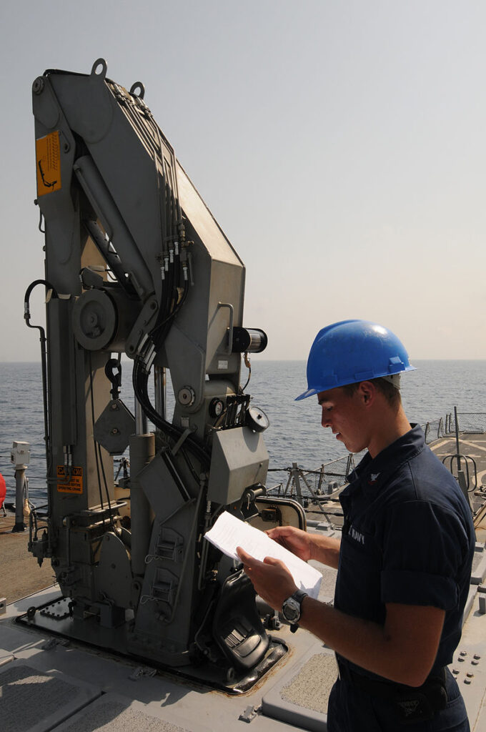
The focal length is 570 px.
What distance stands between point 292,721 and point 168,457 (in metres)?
2.06

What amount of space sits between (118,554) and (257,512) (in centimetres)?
132

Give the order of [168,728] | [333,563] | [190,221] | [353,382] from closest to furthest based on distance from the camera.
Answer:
[353,382], [333,563], [168,728], [190,221]

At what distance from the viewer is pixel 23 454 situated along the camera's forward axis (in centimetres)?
902

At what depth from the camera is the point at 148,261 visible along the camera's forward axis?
4.73 m

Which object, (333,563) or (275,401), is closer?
(333,563)

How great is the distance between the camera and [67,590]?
5336 mm

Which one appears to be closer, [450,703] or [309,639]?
[450,703]

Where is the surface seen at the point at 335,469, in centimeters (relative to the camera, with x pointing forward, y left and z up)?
(2134, -349, -390)

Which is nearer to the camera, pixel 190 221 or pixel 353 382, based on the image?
pixel 353 382

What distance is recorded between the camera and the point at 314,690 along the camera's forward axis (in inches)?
157

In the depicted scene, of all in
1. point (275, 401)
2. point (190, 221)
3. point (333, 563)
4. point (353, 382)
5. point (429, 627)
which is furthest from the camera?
point (275, 401)

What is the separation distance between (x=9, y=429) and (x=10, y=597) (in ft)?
101

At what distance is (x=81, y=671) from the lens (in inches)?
173

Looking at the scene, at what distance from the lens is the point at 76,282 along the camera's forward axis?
212 inches

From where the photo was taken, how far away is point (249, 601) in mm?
4855

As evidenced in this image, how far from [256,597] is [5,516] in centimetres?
600

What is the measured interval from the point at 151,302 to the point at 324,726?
329cm

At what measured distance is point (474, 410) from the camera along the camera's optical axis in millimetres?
48625

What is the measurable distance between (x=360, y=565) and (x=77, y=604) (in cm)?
417

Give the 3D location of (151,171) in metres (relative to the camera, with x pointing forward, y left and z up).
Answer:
(4.67, 0.75, 1.61)

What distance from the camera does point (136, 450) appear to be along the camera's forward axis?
485 centimetres

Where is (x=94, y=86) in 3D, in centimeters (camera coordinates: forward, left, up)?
(495, 130, 245)
